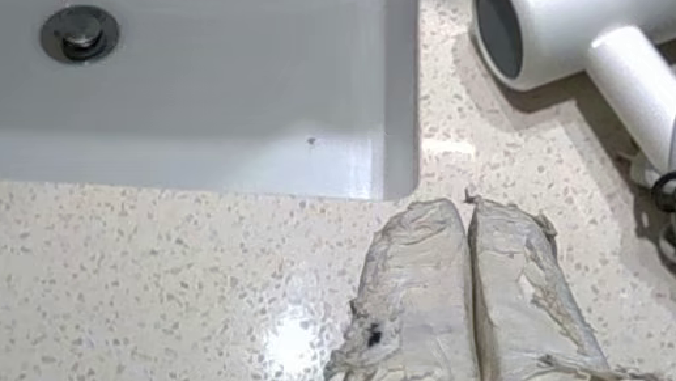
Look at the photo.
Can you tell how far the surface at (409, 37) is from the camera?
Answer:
Roughly 494 millimeters from the viewpoint.
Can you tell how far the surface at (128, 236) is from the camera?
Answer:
Roughly 393 millimeters from the viewpoint.
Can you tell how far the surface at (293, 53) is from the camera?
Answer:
Roughly 631 millimeters from the viewpoint.
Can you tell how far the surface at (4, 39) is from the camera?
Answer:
Roughly 635 millimeters from the viewpoint.
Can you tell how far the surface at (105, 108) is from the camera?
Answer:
Roughly 609 millimeters from the viewpoint.
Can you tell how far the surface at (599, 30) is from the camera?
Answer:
Roughly 411 millimeters from the viewpoint.
